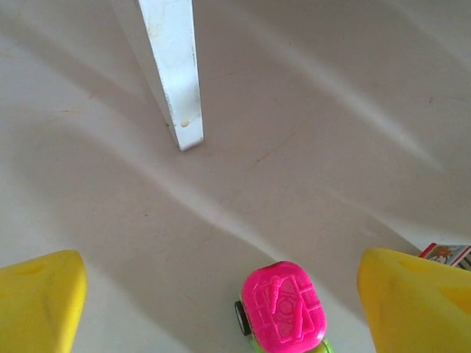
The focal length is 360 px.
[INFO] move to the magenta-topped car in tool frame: 2 centimeters right, 3 centimeters down and 1 centimeter forward.
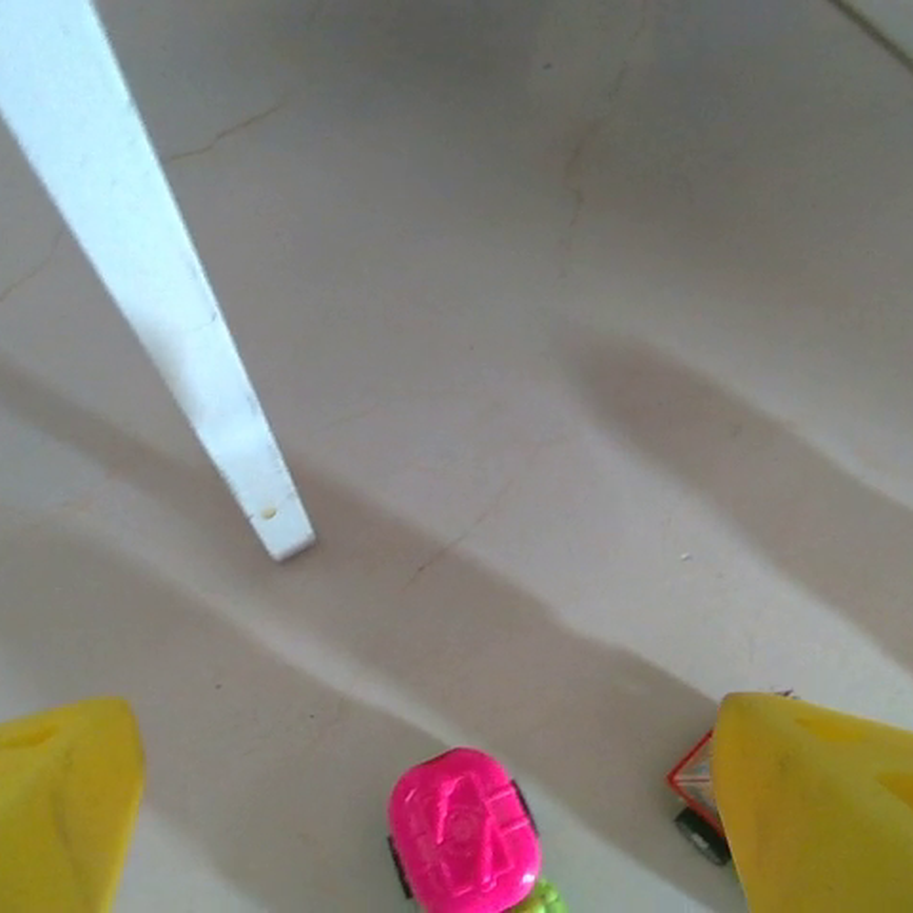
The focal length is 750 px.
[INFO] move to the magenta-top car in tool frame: 1 centimeter right, 5 centimeters down and 2 centimeters forward.
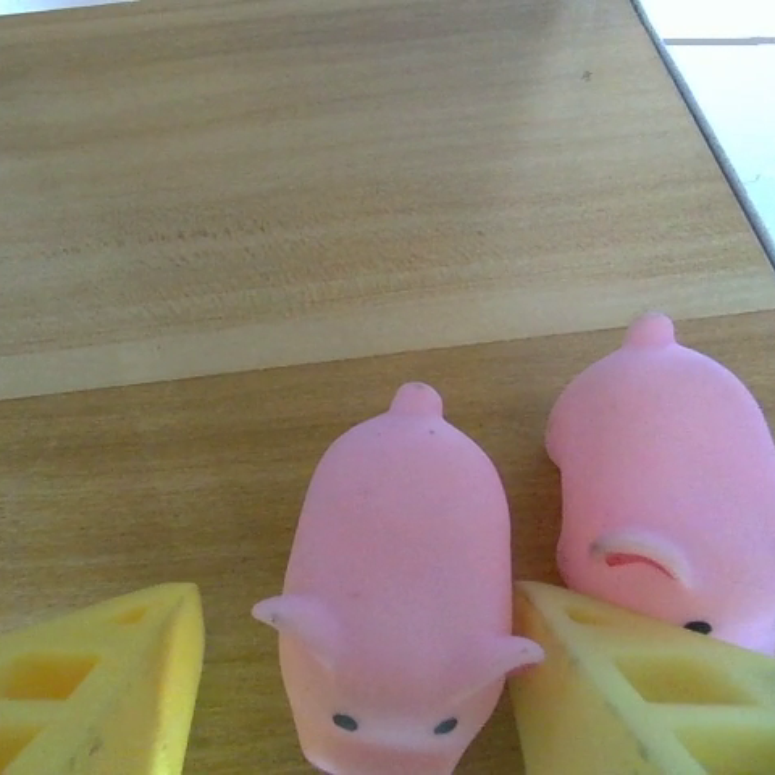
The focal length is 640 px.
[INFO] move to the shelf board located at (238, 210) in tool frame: 3 centimeters left, 5 centimeters up and 7 centimeters forward.
